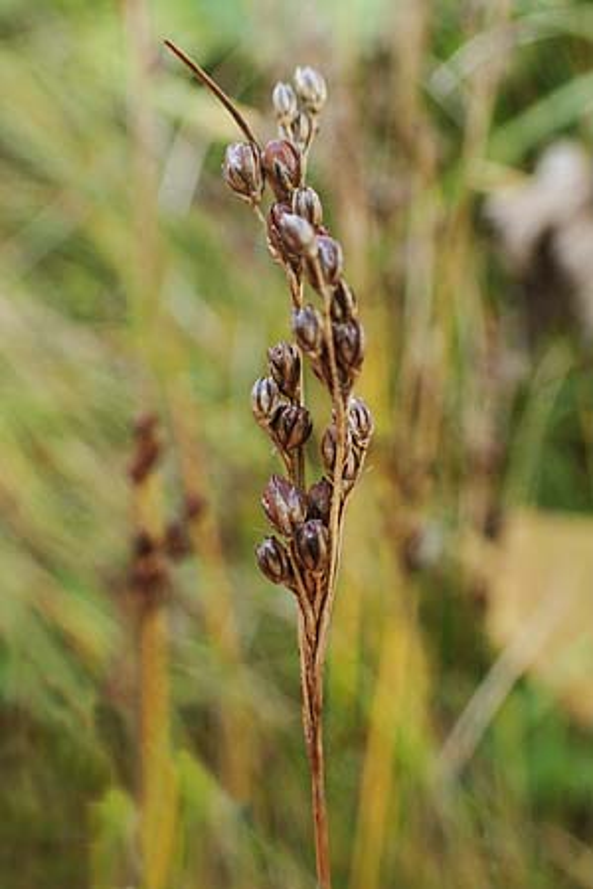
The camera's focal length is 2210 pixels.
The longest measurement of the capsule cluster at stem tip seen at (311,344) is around 3.1 cm.
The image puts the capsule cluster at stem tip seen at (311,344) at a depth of 12.3 cm.
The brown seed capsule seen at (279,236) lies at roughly 12.5 cm from the camera.
